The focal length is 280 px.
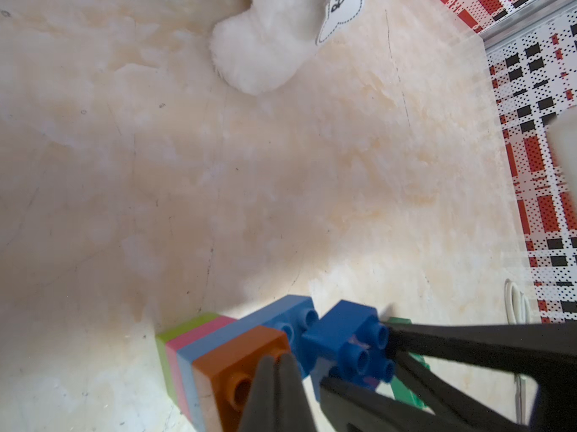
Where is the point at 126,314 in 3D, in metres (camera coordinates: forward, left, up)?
(0.142, 0.083, -0.047)

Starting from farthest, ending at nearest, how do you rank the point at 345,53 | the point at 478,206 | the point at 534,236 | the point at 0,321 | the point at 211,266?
the point at 534,236 → the point at 478,206 → the point at 345,53 → the point at 211,266 → the point at 0,321

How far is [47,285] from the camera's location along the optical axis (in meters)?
0.125

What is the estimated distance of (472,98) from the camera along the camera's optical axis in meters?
0.501

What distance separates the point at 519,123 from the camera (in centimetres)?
61.7

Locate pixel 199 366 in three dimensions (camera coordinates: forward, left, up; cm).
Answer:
(10.0, 3.2, -5.0)

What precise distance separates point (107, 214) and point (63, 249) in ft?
0.078

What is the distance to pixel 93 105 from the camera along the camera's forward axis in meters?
0.145

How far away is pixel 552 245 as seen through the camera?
1.907 ft

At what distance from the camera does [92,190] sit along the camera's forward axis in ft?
0.460

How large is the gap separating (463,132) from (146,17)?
0.455 m

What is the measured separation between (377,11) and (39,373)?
43.5 cm

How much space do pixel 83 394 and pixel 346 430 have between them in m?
0.117

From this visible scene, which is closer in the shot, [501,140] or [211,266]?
[211,266]

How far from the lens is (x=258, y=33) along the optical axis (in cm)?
17.4

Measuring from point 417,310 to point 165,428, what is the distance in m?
0.250

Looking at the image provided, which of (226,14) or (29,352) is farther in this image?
(226,14)

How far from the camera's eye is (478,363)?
0.107 metres

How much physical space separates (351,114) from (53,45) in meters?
0.234

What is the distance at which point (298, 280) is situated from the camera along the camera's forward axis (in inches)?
8.39

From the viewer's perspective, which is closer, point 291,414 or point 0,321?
point 291,414

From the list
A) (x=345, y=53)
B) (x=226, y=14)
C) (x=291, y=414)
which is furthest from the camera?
(x=345, y=53)

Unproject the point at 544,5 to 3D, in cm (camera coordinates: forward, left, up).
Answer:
(56.2, -48.9, 38.0)
